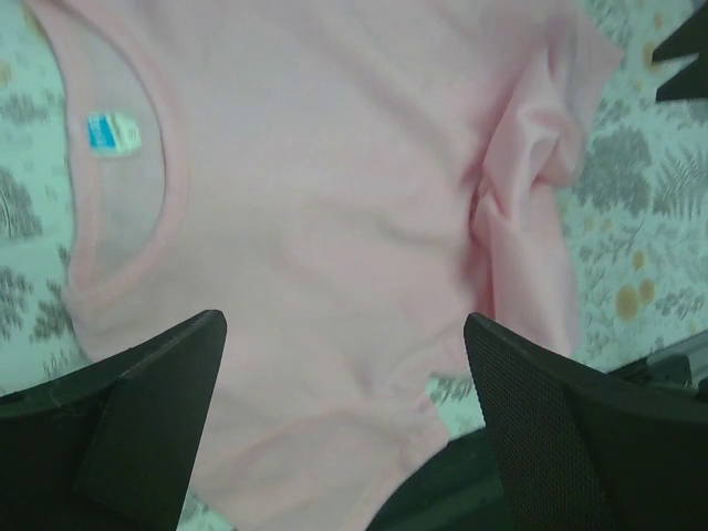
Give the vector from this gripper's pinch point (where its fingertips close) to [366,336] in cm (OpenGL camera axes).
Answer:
(1.8, -3.3, -18.3)

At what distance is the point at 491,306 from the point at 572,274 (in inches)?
2.76

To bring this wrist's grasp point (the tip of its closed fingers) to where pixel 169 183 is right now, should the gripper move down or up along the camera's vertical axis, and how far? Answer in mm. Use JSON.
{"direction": "up", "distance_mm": 73}

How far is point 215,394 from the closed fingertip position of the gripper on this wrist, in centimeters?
16.9

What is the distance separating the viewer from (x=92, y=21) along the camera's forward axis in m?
0.261

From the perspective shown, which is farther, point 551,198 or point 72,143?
point 551,198

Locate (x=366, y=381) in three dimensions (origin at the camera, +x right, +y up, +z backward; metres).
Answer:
(0.016, -0.085, -0.331)

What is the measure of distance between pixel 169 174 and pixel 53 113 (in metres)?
0.070

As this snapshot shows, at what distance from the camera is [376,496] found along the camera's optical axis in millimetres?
329

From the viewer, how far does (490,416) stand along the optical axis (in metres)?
0.123

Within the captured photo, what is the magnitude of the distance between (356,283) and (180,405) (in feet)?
0.737

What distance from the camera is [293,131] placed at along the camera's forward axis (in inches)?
12.36

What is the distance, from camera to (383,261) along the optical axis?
34.1 cm

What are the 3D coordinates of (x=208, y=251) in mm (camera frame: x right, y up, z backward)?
(-90, 12, -284)

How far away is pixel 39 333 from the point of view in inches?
9.53

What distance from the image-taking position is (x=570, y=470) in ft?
0.261

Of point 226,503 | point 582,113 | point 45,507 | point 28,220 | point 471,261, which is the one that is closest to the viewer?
point 45,507

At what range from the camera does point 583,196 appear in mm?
452

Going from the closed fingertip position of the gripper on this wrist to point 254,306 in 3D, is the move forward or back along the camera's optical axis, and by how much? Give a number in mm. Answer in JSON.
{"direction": "forward", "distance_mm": 147}

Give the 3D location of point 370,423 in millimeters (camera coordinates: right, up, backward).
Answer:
(19, -117, -330)

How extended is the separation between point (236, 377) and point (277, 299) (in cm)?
5.9

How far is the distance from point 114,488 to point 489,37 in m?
0.451

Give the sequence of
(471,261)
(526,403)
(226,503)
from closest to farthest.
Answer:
(526,403) < (226,503) < (471,261)

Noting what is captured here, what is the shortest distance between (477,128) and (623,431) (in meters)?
0.369

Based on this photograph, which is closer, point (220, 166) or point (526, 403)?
point (526, 403)

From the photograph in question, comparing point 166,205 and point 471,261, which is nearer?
point 166,205

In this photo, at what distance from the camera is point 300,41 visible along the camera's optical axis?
320 mm
